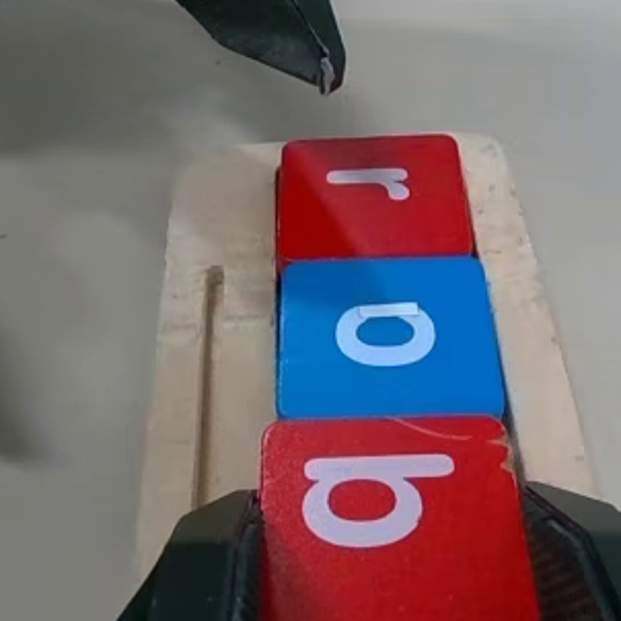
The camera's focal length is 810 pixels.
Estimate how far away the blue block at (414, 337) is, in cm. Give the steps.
Real span ≈ 3.0 cm
Edges: (280, 339), (493, 336)
Span in the image = √((493 - 280)² + (339 - 336)²) = 213 px
Distance from the camera = focal length · real span / span in the image = 810 · 3.0 / 213 = 11.4 cm
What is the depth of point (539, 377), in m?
0.11
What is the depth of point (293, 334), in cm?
11.4
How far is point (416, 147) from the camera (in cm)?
13.4
